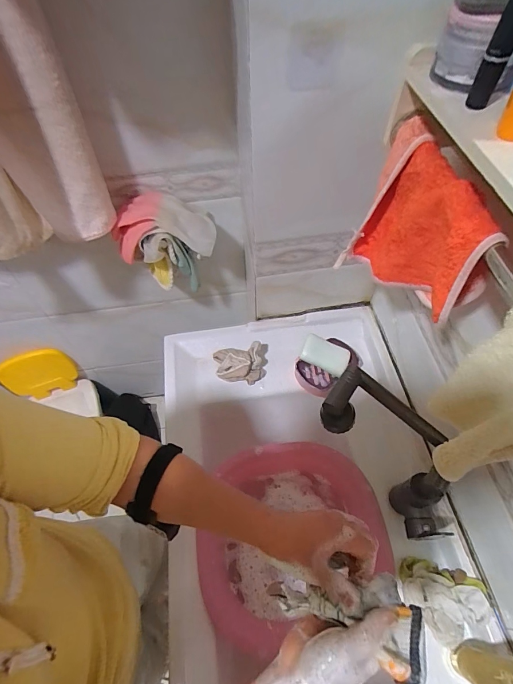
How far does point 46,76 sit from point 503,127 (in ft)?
1.839

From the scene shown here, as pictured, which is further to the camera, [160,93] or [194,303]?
[194,303]

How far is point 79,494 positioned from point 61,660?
13.9 centimetres

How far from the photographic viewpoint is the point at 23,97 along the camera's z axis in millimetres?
532

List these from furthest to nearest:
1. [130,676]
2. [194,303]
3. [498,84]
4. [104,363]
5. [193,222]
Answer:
[104,363] → [194,303] → [193,222] → [130,676] → [498,84]

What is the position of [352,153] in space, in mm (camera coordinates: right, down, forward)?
(144, -274, 544)

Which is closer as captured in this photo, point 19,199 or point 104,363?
point 19,199

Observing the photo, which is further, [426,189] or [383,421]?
[383,421]

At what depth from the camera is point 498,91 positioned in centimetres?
33.5

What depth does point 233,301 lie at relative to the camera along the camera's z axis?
3.611ft

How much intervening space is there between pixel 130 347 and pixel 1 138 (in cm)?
72.4

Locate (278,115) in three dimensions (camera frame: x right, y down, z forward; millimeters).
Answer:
(28, -285, 474)

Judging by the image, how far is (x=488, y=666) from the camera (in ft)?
1.232

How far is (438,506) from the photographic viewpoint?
20.92 inches

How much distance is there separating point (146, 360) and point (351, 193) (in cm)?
95.3

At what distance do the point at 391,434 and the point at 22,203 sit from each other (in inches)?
30.81

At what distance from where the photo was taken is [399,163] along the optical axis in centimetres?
43.3

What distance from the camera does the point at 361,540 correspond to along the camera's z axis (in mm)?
306

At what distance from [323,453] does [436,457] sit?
33.2 cm

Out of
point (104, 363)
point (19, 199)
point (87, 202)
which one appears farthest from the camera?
point (104, 363)

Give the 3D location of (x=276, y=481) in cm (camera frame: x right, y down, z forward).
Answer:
(4.0, 29.2, 65.2)

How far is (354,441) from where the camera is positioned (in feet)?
2.223

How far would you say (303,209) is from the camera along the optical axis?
63.6 cm
